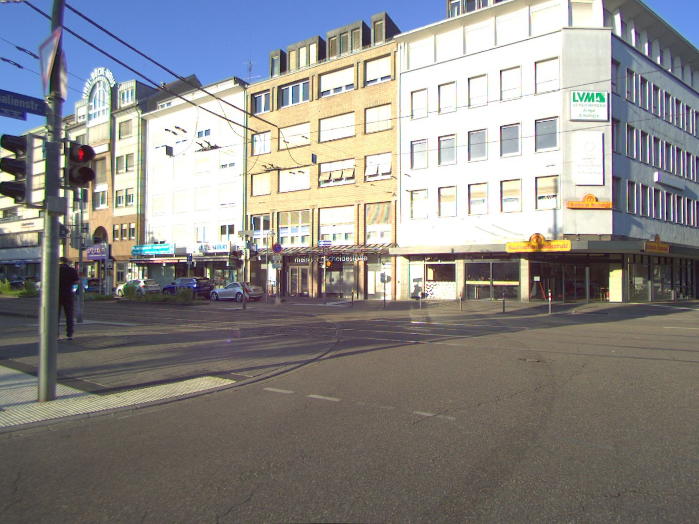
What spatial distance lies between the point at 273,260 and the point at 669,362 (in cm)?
2229

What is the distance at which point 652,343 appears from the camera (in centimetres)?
926

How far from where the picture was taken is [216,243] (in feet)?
110

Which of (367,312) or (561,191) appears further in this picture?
(561,191)

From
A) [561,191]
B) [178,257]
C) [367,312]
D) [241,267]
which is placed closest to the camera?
[367,312]

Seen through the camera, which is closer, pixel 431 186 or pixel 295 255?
pixel 431 186

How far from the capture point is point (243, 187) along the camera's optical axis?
34.4 m

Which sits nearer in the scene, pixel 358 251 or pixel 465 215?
pixel 465 215

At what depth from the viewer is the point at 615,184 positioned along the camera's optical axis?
2446 centimetres

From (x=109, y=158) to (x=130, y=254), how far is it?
1064cm

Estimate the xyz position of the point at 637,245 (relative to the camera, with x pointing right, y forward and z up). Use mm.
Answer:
(14163, 21882, 772)

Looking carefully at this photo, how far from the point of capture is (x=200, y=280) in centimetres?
3014

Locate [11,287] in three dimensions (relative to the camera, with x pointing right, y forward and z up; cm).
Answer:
(-2462, 3022, -174)

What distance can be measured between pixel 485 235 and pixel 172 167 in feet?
93.8

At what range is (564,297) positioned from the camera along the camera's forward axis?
2397 centimetres

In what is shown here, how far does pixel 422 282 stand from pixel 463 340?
59.3ft

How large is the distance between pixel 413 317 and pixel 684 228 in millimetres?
26848

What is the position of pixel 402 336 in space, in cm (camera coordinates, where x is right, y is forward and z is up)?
(119, 986, -163)

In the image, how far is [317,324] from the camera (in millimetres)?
11759

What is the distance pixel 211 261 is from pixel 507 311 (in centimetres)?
2676

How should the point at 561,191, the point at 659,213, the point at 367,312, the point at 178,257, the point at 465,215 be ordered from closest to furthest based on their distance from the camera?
the point at 367,312, the point at 561,191, the point at 465,215, the point at 659,213, the point at 178,257

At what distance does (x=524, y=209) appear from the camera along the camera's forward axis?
24205mm

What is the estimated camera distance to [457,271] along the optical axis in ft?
85.0
